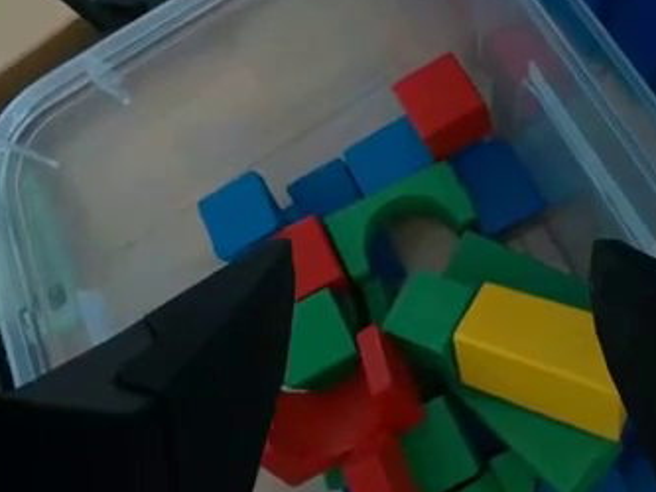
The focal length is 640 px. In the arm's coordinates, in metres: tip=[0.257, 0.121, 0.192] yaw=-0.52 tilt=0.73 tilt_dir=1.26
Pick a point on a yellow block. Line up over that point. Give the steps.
Yellow block: at (534, 351)
Where the gripper would land: (488, 336)
Error right in the picture ≈ 0.016 m
Error up in the picture ≈ -0.005 m
Picture right, in the arm's axes = (cos(yaw), sin(yaw)) = (cos(-0.52), sin(-0.52)) = (0.868, -0.497)
Picture up, in the arm's axes = (-sin(yaw), cos(yaw)) = (0.497, 0.868)
Move = error right × picture right + error up × picture up = 0.016 × (0.868, -0.497) + (-0.005) × (0.497, 0.868) = (0.011, -0.012) m
New position = tip + move = (0.257, 0.121) + (0.011, -0.012) = (0.268, 0.109) m
Length of the move = √(0.011² + (-0.012)²) = 0.016 m
Lined up before the move (within 0.02 m)? 0.016 < 0.02, so yes
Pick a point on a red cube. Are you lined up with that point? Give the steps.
Red cube: at (442, 103)
Where the gripper would land: (488, 336)
Error right in the picture ≈ -0.015 m
Error up in the picture ≈ 0.096 m
Picture right, in the arm's axes = (cos(yaw), sin(yaw)) = (cos(-0.52), sin(-0.52)) = (0.868, -0.497)
Picture up, in the arm's axes = (-sin(yaw), cos(yaw)) = (0.497, 0.868)
Move = error right × picture right + error up × picture up = -0.015 × (0.868, -0.497) + 0.096 × (0.497, 0.868) = (0.035, 0.091) m
New position = tip + move = (0.257, 0.121) + (0.035, 0.091) = (0.292, 0.212) m
Length of the move = √(0.035² + 0.091²) = 0.097 m
Lined up (within 0.02 m)? 0.097 ≥ 0.02, so no
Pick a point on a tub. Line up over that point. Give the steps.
Tub: at (71, 115)
Where the gripper would land: (488, 336)
Error right in the picture ≈ -0.130 m
Error up in the picture ≈ 0.067 m
Picture right, in the arm's axes = (cos(yaw), sin(yaw)) = (cos(-0.52), sin(-0.52)) = (0.868, -0.497)
Picture up, in the arm's axes = (-sin(yaw), cos(yaw)) = (0.497, 0.868)
Move = error right × picture right + error up × picture up = -0.130 × (0.868, -0.497) + 0.067 × (0.497, 0.868) = (-0.080, 0.123) m
New position = tip + move = (0.257, 0.121) + (-0.080, 0.123) = (0.177, 0.244) m
Length of the move = √((-0.080)² + 0.123²) = 0.147 m
Lined up before the move (within 0.02 m)? 0.147 ≥ 0.02, so no
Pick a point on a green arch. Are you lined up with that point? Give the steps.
Green arch: at (416, 203)
Where the gripper would land: (488, 336)
Error right in the picture ≈ -0.031 m
Error up in the picture ≈ 0.062 m
Picture right, in the arm's axes = (cos(yaw), sin(yaw)) = (cos(-0.52), sin(-0.52)) = (0.868, -0.497)
Picture up, in the arm's axes = (-sin(yaw), cos(yaw)) = (0.497, 0.868)
Move = error right × picture right + error up × picture up = -0.031 × (0.868, -0.497) + 0.062 × (0.497, 0.868) = (0.004, 0.069) m
New position = tip + move = (0.257, 0.121) + (0.004, 0.069) = (0.261, 0.190) m
Length of the move = √(0.004² + 0.069²) = 0.069 m
Lined up (within 0.02 m)? 0.069 ≥ 0.02, so no
